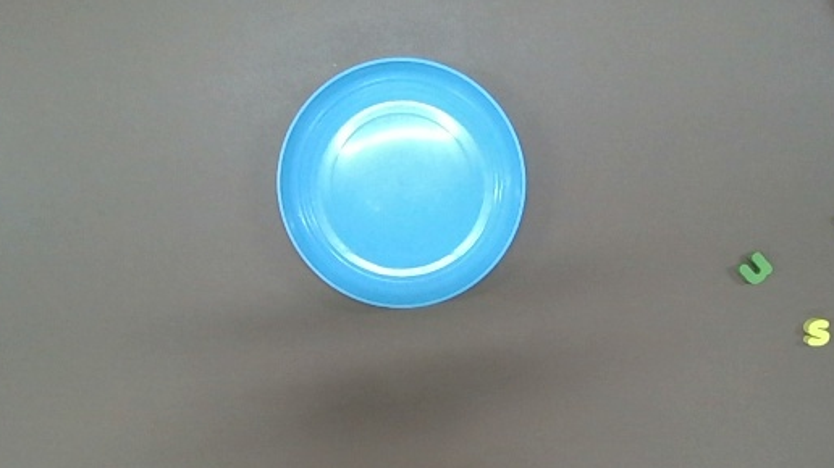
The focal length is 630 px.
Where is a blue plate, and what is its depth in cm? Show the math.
Position in the image: (403, 176)
Edges: (401, 58), (401, 307)
Size in pixels = 307 − 58 = 249 px
Real size ≈ 19.7 cm
Distance = focal length × real size / size in pixels = 630 × 19.7 / 249 = 49.8 cm
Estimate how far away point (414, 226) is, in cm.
52.1
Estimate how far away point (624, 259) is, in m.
0.540
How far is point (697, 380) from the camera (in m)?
0.563
